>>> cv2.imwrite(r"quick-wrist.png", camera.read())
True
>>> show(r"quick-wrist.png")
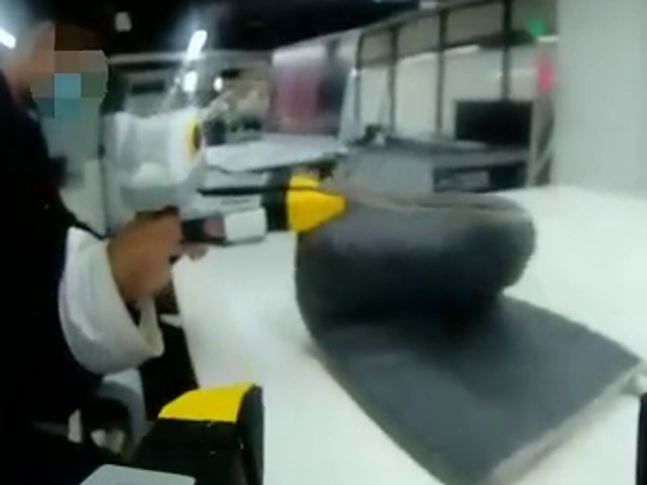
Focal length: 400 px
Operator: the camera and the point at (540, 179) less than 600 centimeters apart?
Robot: yes
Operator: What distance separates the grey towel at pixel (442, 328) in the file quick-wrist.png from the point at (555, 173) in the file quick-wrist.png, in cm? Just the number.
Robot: 277
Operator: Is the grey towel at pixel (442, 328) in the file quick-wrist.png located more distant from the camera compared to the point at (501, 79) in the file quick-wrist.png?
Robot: no
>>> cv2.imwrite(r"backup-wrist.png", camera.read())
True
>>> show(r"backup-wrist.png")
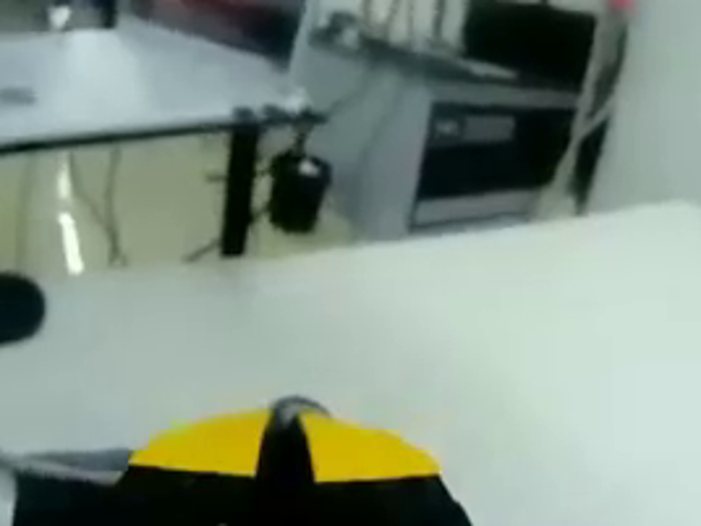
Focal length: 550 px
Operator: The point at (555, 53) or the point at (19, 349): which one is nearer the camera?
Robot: point at (19, 349)
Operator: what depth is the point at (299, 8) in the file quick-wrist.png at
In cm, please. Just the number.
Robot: 76
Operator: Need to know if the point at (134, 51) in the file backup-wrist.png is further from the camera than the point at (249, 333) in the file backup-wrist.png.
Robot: yes
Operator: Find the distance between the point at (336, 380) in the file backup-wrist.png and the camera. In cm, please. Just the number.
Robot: 33
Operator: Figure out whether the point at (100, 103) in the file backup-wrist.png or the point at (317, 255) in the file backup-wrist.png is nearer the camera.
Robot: point at (100, 103) in the file backup-wrist.png
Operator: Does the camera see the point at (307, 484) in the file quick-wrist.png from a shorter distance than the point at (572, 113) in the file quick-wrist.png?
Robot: yes
